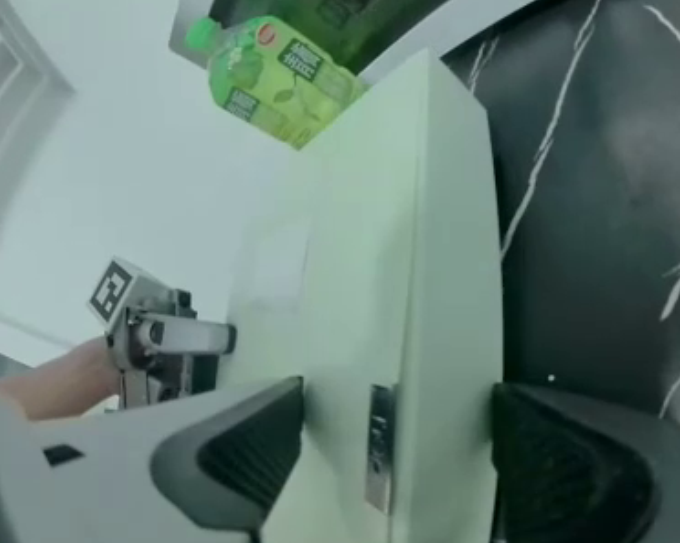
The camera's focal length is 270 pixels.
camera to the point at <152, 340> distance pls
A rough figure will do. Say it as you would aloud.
Two hundred three millimetres
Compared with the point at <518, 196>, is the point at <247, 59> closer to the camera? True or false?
False
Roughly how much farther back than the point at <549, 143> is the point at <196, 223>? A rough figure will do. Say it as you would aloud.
Six hundred forty-seven millimetres
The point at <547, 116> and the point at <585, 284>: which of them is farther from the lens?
The point at <547, 116>
